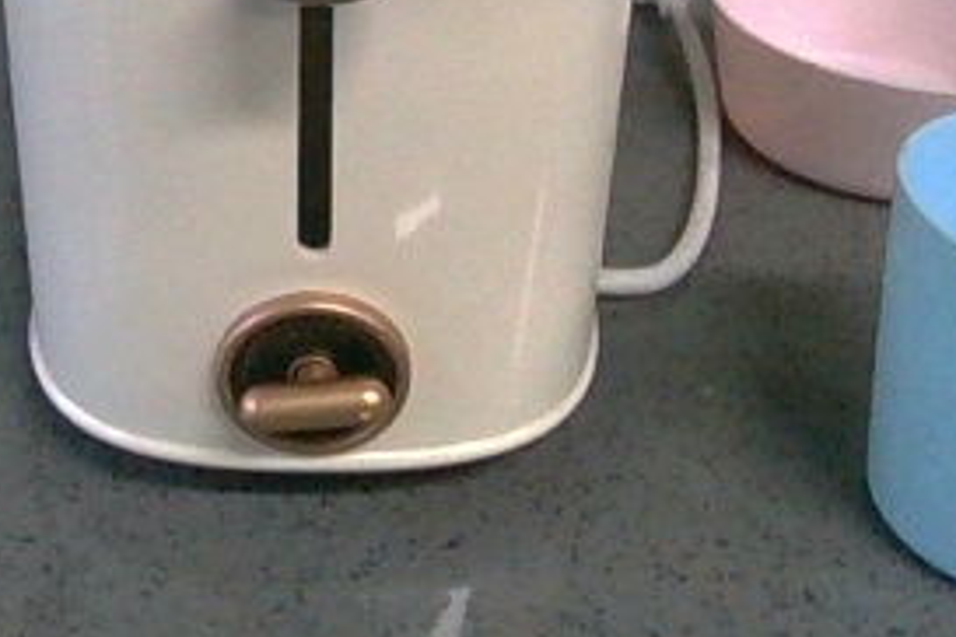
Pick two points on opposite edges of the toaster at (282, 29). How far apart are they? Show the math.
Actual size ≈ 11.6 cm
Edge pixels: (8, 29), (625, 29)
Size in the image = 625 − 8 = 617 px
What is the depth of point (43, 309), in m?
0.301
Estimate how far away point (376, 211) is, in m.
0.261
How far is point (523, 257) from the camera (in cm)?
27.3
